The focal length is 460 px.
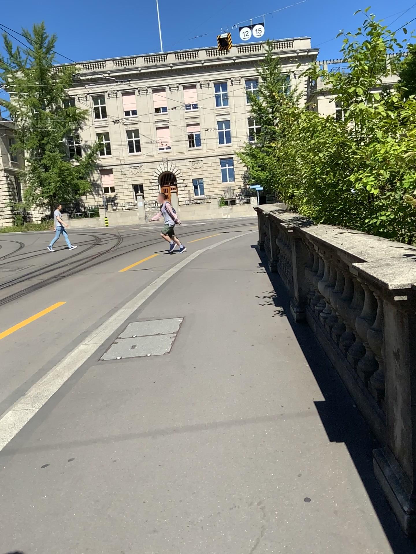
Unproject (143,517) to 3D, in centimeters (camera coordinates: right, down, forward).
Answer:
(-30, 112, 215)

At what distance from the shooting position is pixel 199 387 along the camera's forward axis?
3.55 meters

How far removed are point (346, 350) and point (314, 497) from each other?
50.1 inches

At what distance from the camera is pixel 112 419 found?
3170mm

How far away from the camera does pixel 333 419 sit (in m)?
2.80

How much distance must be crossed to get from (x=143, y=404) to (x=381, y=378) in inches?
65.6

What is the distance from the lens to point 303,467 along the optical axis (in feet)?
7.81

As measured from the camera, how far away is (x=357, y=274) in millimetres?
2271

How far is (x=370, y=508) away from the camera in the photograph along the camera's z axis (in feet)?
6.71

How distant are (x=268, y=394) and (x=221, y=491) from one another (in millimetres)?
1109

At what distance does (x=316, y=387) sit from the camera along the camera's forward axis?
3330 mm

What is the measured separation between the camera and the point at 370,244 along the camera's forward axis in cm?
254

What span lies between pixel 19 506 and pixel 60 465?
351 millimetres

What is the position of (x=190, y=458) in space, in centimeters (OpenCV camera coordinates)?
(-10, 102, 258)

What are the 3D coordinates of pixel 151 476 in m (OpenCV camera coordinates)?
(-0.30, 1.07, 2.46)

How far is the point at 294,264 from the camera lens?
4.98 metres

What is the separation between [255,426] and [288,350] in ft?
4.78
